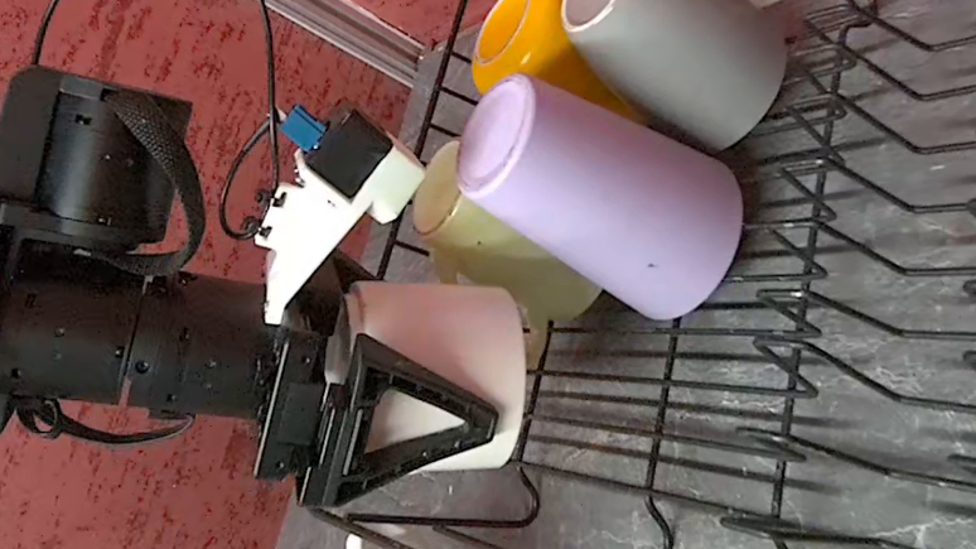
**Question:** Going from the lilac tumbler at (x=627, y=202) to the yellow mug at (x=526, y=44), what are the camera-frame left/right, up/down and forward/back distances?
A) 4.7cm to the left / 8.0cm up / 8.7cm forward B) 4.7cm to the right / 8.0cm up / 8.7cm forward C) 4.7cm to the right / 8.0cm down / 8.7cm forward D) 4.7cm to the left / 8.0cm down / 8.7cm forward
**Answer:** A

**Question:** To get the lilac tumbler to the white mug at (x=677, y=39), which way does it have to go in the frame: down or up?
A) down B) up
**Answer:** B

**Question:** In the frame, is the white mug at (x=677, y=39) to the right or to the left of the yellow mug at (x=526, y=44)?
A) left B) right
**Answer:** B

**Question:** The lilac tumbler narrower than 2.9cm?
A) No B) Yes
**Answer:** A

